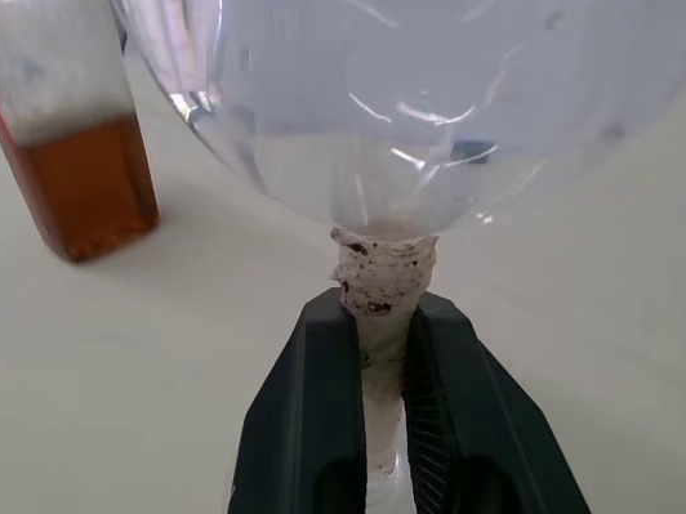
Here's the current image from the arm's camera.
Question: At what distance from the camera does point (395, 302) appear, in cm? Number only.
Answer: 7.9

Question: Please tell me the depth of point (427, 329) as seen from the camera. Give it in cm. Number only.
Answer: 7.7

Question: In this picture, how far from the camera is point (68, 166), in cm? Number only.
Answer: 22.3

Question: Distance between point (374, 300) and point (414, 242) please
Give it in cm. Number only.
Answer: 1.1

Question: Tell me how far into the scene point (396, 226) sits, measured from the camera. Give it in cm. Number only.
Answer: 7.4

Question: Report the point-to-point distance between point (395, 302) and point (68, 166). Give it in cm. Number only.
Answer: 20.0

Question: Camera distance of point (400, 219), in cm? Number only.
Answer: 7.3

